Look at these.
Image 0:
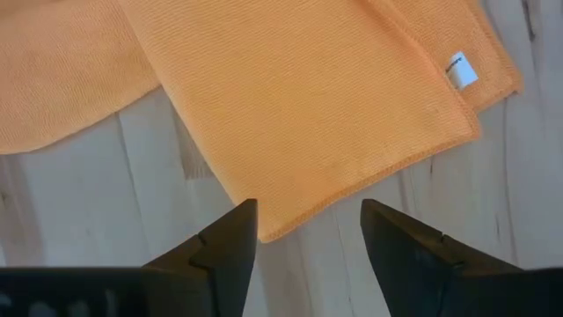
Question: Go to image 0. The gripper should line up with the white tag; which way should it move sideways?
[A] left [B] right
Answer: [B]

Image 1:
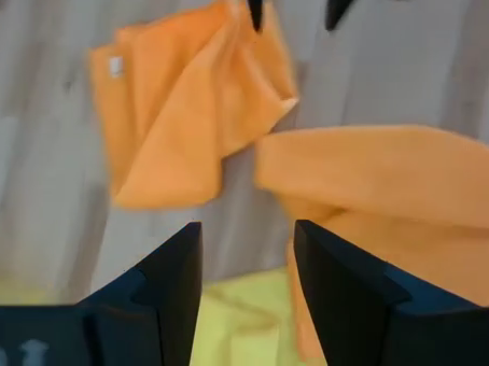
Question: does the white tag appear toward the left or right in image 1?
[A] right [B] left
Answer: [B]

